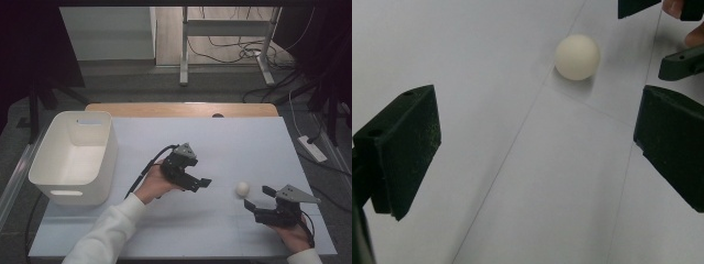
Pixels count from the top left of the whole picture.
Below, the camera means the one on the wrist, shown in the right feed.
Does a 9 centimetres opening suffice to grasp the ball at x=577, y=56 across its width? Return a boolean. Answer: true
